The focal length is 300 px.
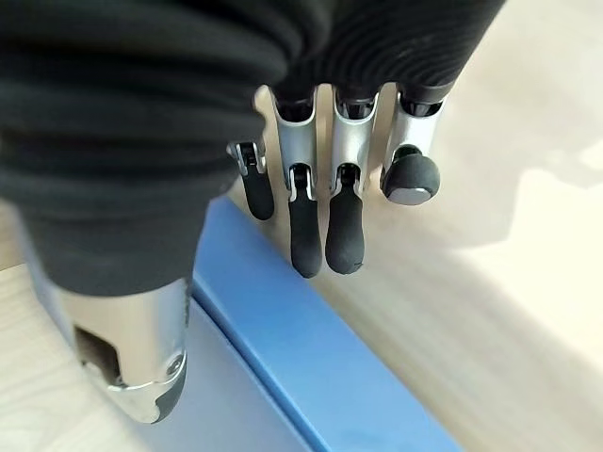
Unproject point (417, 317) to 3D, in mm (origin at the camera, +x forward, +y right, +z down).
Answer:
(157, 69, 41)

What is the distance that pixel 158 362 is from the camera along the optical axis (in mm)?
73

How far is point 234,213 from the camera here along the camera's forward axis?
165 mm

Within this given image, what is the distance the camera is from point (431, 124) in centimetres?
11.4

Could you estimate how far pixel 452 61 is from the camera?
7.4 cm

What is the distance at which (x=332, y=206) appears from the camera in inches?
5.47

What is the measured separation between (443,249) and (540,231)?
3.6 centimetres

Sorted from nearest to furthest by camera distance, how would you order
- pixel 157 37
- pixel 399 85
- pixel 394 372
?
1. pixel 157 37
2. pixel 399 85
3. pixel 394 372

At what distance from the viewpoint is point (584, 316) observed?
0.407 ft

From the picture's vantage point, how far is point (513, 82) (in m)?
0.10

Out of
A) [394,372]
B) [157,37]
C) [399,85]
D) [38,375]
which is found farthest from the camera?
[38,375]

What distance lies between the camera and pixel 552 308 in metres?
0.13

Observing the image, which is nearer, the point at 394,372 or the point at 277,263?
the point at 277,263

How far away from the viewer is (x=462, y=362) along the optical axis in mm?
156

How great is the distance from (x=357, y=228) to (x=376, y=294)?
0.155ft

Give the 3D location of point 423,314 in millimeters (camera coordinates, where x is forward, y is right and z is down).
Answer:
(155, 71, 39)

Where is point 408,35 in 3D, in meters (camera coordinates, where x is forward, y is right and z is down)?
(0.063, 0.026, -0.043)

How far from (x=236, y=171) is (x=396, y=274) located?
11.6 cm

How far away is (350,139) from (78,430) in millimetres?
262

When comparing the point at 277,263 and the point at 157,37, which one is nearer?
the point at 157,37

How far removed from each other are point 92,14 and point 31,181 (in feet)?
0.08

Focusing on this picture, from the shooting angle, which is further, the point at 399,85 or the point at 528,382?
the point at 528,382

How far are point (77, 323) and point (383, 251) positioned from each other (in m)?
0.13
